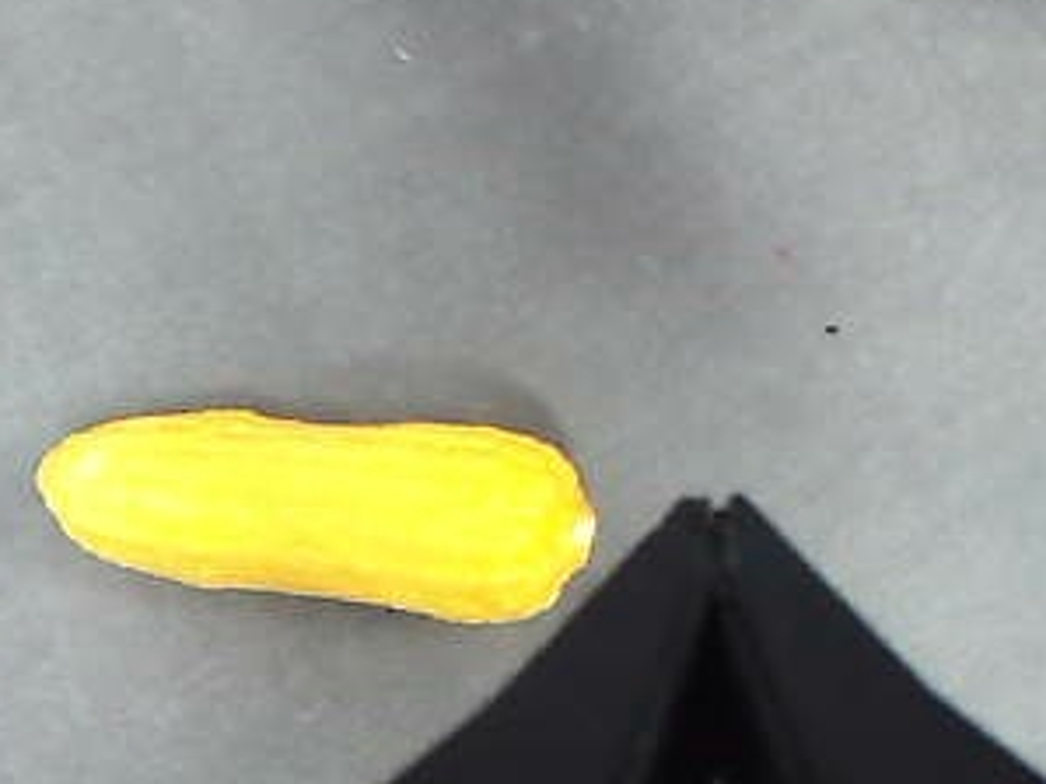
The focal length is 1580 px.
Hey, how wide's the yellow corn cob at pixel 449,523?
Around 38 millimeters, I'd say.
